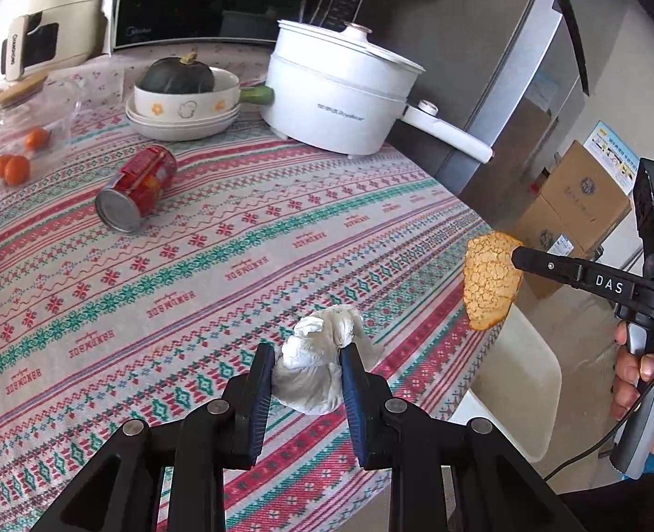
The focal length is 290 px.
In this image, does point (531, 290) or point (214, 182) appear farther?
point (531, 290)

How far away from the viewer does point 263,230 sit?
10.27 inches

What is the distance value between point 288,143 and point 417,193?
20.7 cm

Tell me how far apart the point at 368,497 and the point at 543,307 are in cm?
127.6

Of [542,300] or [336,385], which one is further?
[542,300]

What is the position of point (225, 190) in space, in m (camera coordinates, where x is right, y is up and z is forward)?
(-0.106, 0.080, 0.280)

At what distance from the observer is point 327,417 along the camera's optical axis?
6.84 inches

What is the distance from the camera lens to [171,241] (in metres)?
0.222

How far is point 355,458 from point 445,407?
9.2 centimetres

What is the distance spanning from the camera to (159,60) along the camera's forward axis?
0.819 feet

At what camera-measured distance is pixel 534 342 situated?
1.297 ft

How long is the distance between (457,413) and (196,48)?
0.687m

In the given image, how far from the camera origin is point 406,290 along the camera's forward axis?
0.893 feet

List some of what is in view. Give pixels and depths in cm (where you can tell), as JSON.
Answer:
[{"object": "lidded white pot", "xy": [341, 99], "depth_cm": 32.7}, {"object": "dark squash", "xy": [177, 75], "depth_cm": 24.9}, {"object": "clear bag", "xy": [28, 146]}, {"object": "desk", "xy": [233, 262], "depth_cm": 23.1}, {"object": "bowl", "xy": [187, 102], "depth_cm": 26.6}]

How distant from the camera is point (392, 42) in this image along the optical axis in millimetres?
536

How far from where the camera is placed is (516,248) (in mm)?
180

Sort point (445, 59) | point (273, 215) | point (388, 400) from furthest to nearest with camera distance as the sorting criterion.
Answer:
1. point (445, 59)
2. point (273, 215)
3. point (388, 400)

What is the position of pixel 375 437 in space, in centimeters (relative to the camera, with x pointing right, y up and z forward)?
(1.3, -4.3, 6.3)
